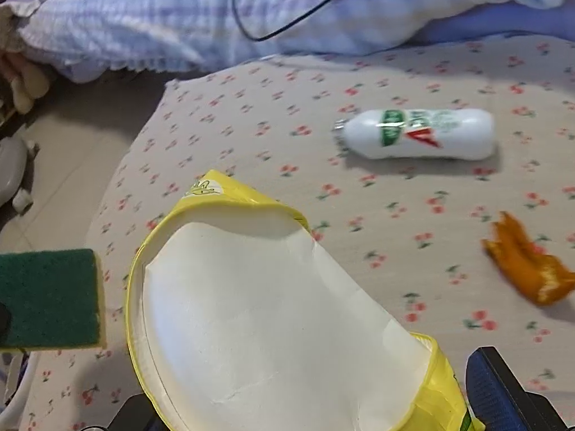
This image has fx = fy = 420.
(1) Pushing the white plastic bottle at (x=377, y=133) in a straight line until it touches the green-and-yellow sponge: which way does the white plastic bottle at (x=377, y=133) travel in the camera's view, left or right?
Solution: Left.
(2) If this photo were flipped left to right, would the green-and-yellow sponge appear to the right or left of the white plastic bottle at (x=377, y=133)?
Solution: Right.
